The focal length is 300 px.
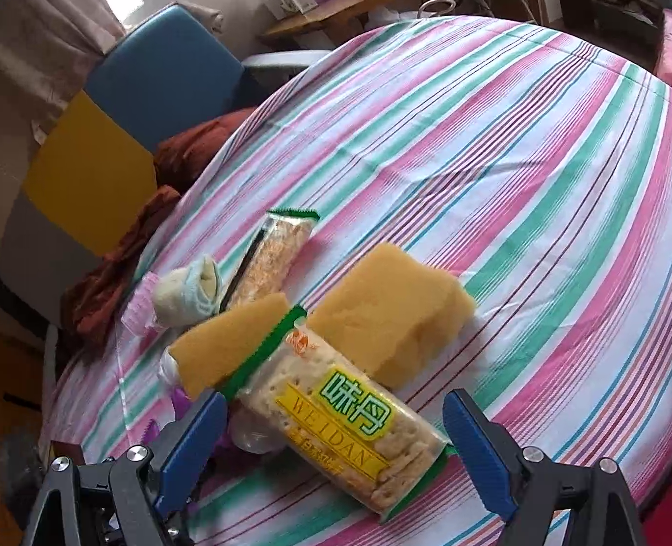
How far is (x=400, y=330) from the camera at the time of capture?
131 mm

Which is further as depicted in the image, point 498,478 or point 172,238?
point 172,238

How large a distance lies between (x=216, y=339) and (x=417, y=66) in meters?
0.369

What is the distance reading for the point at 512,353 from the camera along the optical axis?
13.2 cm

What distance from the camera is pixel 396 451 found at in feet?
0.373

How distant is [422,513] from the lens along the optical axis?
111mm

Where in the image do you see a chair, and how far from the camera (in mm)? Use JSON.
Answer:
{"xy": [110, 125], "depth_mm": 617}

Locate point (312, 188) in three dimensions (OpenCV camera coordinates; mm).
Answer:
(-21, -77, 268)

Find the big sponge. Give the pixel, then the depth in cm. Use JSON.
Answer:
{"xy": [389, 306], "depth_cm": 13.9}

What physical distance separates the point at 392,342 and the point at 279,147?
28.4cm

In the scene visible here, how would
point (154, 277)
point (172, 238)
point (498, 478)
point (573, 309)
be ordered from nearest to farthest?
point (498, 478) → point (573, 309) → point (154, 277) → point (172, 238)

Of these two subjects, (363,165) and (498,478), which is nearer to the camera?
(498,478)

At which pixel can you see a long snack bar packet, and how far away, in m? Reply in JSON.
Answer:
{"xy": [271, 256], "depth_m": 0.220}

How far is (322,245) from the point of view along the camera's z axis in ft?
0.751

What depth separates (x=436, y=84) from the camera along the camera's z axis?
269 mm

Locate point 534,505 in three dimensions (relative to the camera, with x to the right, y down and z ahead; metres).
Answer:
(0.047, 0.052, 0.043)

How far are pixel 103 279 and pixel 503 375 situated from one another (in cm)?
47.8

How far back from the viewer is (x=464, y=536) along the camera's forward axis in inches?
3.74

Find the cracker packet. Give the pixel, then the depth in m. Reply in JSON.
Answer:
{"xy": [345, 419], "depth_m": 0.121}

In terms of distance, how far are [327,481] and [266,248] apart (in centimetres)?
16.7

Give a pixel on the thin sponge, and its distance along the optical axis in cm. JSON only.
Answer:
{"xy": [227, 346], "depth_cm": 14.2}

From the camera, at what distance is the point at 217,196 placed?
0.345 metres
